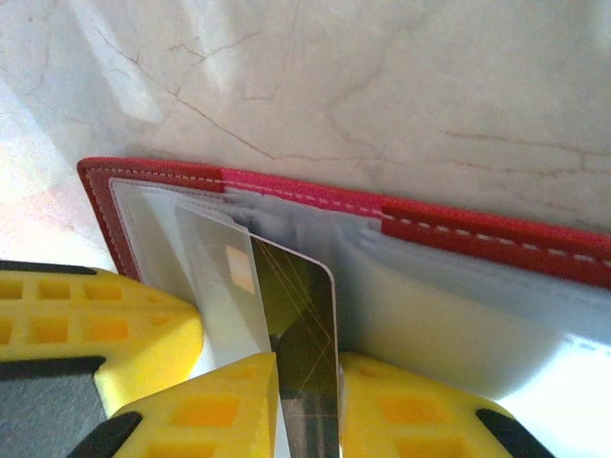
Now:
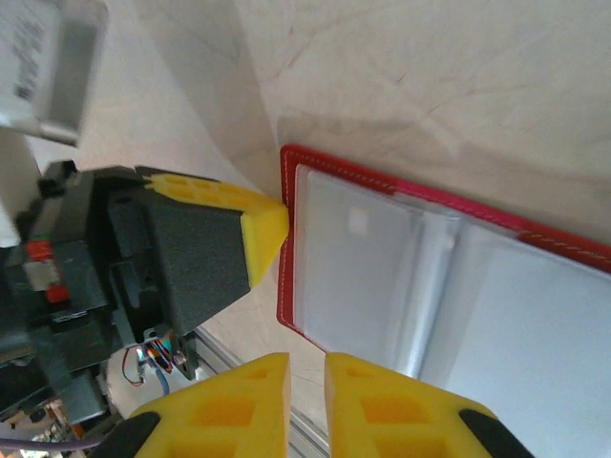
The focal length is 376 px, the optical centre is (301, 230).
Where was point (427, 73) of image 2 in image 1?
[156, 44]
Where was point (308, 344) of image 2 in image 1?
hidden
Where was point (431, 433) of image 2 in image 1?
on the gripper
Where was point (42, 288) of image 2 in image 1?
out of view
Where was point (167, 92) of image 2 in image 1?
out of view
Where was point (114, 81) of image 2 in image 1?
out of view
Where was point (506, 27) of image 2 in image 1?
out of view
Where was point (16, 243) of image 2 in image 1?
out of view
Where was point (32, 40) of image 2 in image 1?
out of view
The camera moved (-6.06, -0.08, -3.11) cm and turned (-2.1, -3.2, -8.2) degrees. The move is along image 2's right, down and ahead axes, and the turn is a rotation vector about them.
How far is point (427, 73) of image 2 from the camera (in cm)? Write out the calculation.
Match in image 1: (156, 44)
Lens distortion: small
Corrected for the turn = (156, 44) rotated by (2.1, 3.2, 8.2) degrees = (206, 13)
Shift in x = 206 − 427 = -221 px
Pixels from centre = 206 − 301 = -95 px
Depth = (focal length × move right − pixels from centre × move ahead) / shift = (376 × (-6.06) − (-95) × (-3.11)) / (-221) = (-2278.56 − 295.45) / (-221) = -2574.01 / (-221) = 11.6 cm
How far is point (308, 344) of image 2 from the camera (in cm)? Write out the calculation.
Match in image 1: hidden, so can't triangulate
Depth by eye ≈ 21.9 cm
